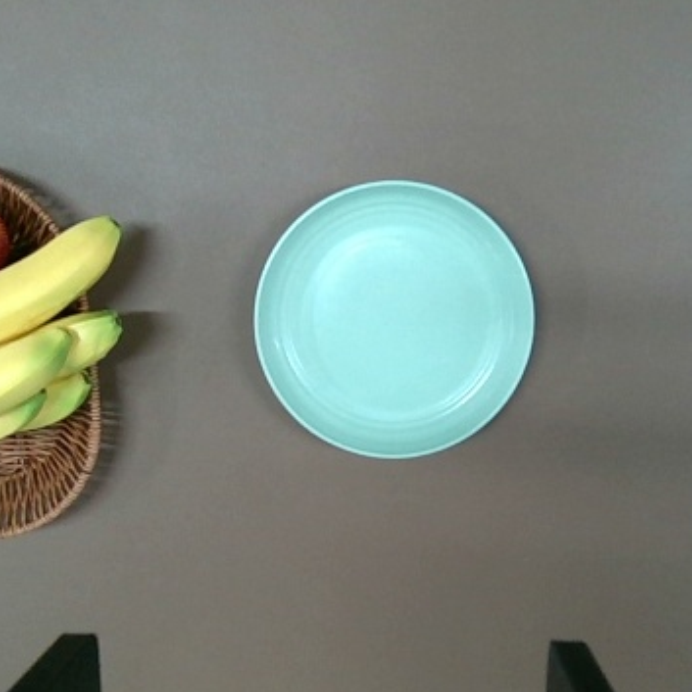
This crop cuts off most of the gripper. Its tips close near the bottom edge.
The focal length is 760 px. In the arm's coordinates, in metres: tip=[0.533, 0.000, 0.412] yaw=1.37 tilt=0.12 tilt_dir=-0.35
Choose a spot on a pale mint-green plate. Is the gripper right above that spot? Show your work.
Pale mint-green plate: pixel (395, 314)
Where the gripper would land: (367, 368)
Offset right in the image: about 0.021 m
Offset up in the image: about 0.040 m
Image right, in the arm's axes = (cos(yaw), sin(yaw)) = (cos(1.37), sin(1.37)) = (0.199, 0.980)
Image up, in the arm's axes = (-sin(yaw), cos(yaw)) = (-0.980, 0.199)
Move = offset right * image right + offset up * image up = 0.021 * (0.199, 0.980) + 0.040 * (-0.980, 0.199) = (-0.035, 0.029) m
Target = tip + move = (0.533, 0.000) + (-0.035, 0.029) = (0.498, 0.029) m
Distance to move = sqrt((-0.035)^2 + 0.029^2) = 0.045 m
Lined up (within 0.02 m)? 0.045 >= 0.02, so no
